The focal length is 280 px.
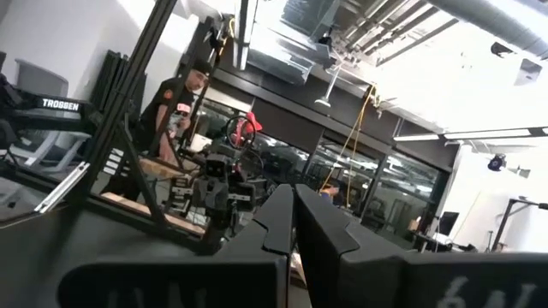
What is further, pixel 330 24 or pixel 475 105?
pixel 475 105

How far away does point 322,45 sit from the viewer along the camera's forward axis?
324.6cm

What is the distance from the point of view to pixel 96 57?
3.08 m

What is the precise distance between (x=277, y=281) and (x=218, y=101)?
4.17m

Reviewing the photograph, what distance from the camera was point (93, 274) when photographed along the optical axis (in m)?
0.04

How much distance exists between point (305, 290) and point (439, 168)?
4.44 m

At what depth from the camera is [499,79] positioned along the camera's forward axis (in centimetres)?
305.7

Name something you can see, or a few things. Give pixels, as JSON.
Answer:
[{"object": "dark shirt", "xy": [175, 102]}]

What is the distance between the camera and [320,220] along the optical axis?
77 mm

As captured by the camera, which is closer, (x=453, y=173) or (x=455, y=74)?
(x=455, y=74)

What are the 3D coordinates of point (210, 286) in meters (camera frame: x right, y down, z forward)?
(-0.008, 0.017, 0.036)

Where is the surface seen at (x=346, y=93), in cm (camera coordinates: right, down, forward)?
(110.6, -90.2, 428.8)

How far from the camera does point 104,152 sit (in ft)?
2.22

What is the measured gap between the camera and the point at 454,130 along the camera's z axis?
13.167 feet

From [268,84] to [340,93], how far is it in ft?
3.61

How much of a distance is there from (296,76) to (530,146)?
3.24 meters

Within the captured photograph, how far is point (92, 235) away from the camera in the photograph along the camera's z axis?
548 millimetres
